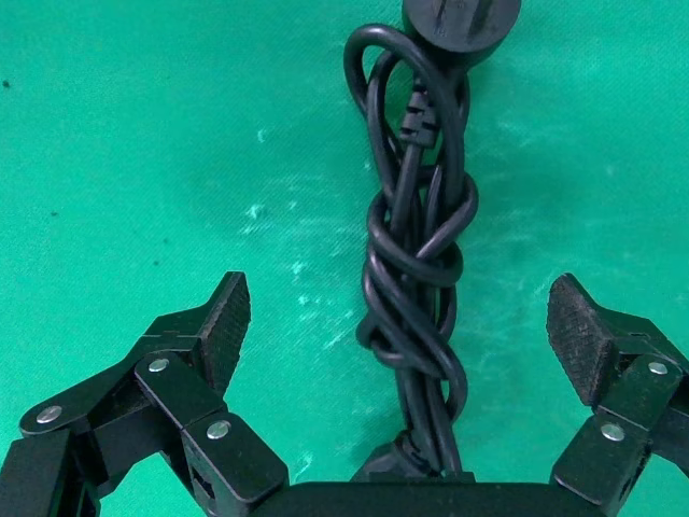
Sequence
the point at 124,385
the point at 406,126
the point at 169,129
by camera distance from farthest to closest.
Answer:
the point at 169,129 > the point at 406,126 > the point at 124,385

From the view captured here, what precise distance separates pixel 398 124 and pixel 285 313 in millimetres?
94

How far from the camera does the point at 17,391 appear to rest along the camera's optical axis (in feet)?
0.77

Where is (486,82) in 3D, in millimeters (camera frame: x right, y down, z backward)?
(54, -68, -177)

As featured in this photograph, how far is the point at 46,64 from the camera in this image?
193 mm

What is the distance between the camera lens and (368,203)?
19.3 centimetres

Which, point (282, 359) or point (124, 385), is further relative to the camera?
point (282, 359)

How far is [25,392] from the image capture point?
0.766 ft

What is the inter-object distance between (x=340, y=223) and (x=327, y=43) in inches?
2.75

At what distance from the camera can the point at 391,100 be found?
18.0cm

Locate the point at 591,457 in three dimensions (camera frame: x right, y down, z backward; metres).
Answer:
(0.043, 0.035, -0.078)

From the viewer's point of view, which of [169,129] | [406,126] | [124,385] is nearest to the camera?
[124,385]

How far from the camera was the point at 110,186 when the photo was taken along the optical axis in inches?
8.00

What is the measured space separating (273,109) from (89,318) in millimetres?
128

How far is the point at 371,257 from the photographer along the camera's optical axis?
16.8cm

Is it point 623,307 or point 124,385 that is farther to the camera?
point 623,307

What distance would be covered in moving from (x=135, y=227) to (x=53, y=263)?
4.3 centimetres

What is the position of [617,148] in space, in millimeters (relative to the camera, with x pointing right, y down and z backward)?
(107, -43, -178)

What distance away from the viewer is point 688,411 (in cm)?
9.8

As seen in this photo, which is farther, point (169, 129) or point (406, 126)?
point (169, 129)

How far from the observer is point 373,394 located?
215mm

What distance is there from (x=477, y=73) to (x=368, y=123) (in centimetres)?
4.8

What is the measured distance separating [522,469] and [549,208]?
12.5cm
